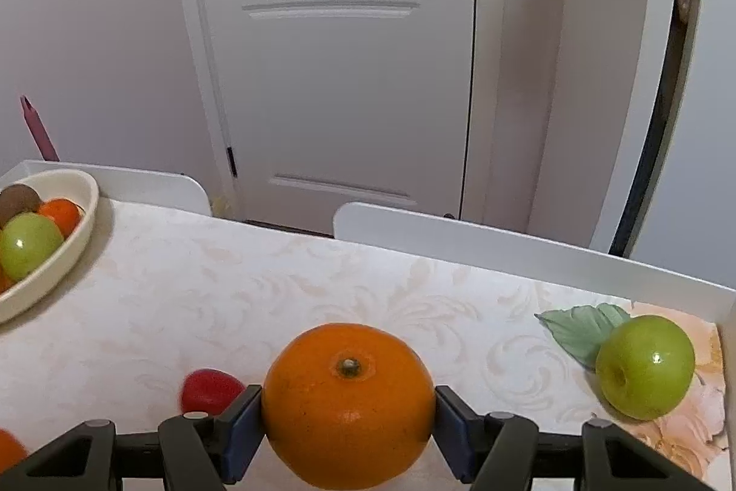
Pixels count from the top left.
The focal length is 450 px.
If the red tomato located at (x=60, y=210) is struck on the side facing toward the large orange located at (x=347, y=397), which way does it get knocked from the camera's view, right or left?
Left
If a cursor moved straight across the picture from left to right, would it pass the large orange located at (x=347, y=397) before the red tomato located at (x=60, y=210)?
No
First claim: the large orange located at (x=347, y=397) is nearer the camera than the red tomato located at (x=60, y=210). Second claim: the red tomato located at (x=60, y=210) is nearer the camera than the large orange located at (x=347, y=397). Which is true, the second claim or the first claim?
The first claim
